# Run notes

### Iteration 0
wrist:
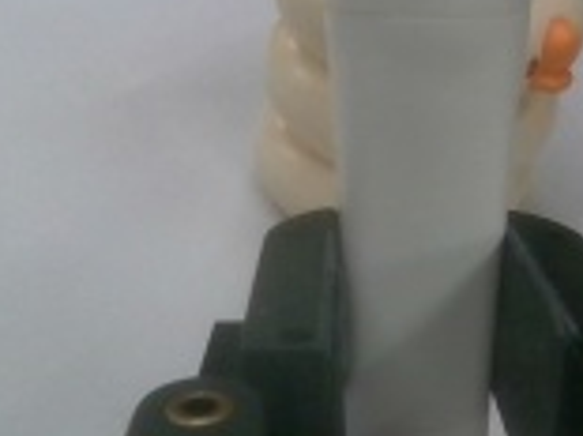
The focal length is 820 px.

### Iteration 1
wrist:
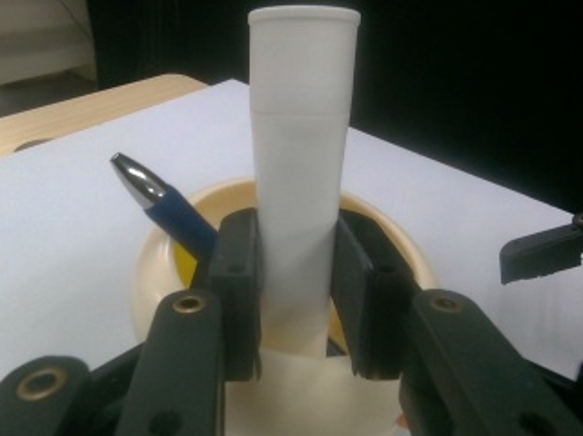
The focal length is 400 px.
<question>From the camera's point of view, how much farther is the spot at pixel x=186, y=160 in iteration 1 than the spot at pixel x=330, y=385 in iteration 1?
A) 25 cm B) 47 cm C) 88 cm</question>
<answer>A) 25 cm</answer>
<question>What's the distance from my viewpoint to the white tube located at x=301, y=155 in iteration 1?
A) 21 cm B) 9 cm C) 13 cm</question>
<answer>B) 9 cm</answer>
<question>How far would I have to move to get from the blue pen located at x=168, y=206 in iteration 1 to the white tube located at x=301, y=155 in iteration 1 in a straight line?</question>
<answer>4 cm</answer>
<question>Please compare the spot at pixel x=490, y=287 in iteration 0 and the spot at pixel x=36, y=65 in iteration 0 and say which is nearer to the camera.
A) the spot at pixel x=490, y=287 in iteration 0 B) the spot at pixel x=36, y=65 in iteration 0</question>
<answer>A) the spot at pixel x=490, y=287 in iteration 0</answer>
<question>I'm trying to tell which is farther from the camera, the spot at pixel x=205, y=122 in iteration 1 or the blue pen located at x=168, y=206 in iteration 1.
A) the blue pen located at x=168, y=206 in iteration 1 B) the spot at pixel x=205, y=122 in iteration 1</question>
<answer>B) the spot at pixel x=205, y=122 in iteration 1</answer>
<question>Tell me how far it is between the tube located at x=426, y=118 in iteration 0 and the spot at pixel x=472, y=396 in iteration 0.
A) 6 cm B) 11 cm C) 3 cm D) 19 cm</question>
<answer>C) 3 cm</answer>
